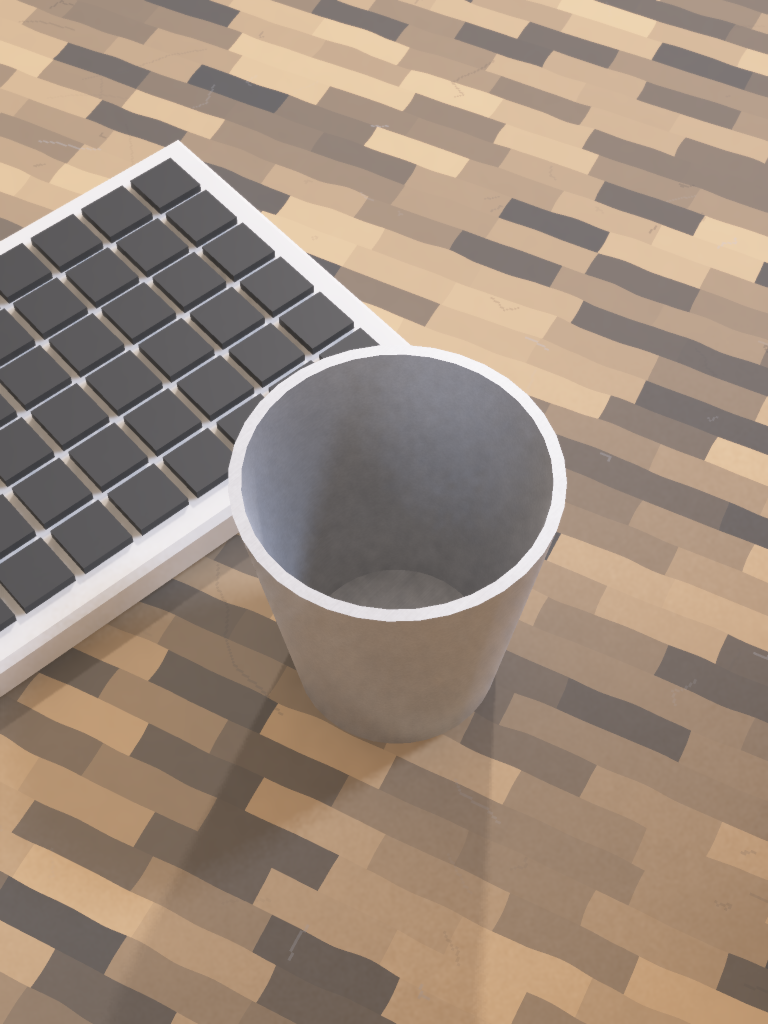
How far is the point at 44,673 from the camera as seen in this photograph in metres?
0.439

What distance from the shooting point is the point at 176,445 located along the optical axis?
46.4 centimetres

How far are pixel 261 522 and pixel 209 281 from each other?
0.129 m

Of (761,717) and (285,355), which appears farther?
(285,355)

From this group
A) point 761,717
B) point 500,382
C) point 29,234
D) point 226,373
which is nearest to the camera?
point 500,382

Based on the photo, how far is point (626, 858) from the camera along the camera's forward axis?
1.341ft

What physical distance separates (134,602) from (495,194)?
191 mm

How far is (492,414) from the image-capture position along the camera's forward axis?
0.396m

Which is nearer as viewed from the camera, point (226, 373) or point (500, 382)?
point (500, 382)

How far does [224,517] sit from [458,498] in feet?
0.229

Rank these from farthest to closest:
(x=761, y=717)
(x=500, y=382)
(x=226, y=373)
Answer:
(x=226, y=373)
(x=761, y=717)
(x=500, y=382)

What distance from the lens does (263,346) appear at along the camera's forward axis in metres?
0.481

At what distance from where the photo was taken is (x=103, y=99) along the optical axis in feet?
1.856

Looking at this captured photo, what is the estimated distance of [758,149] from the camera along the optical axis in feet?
1.805

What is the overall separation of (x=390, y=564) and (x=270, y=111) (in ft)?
0.635

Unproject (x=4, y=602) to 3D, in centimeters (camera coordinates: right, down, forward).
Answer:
(-10.1, 2.4, 43.5)

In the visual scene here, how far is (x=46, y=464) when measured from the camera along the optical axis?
1.512 ft

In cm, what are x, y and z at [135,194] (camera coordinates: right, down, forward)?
(-7.9, -10.1, 52.0)

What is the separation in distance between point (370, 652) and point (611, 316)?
183 mm

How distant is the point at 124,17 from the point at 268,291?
0.525ft

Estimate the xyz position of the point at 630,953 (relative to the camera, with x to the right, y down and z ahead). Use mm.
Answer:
(60, 107, 395)

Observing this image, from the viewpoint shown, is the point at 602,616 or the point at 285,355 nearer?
the point at 602,616

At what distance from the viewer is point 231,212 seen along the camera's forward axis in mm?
512
